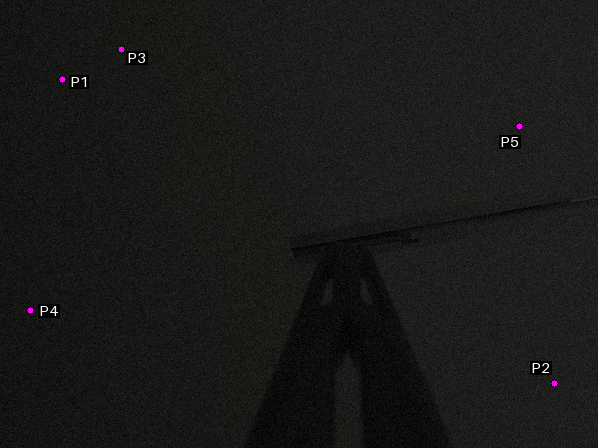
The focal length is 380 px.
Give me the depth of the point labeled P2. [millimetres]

Approximately 791 mm

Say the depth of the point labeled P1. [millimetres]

Approximately 197 mm

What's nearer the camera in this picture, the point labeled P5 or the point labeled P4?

The point labeled P4

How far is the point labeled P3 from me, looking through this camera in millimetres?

Approximately 241 mm

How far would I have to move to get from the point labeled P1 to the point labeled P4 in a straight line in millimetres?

Approximately 110 mm

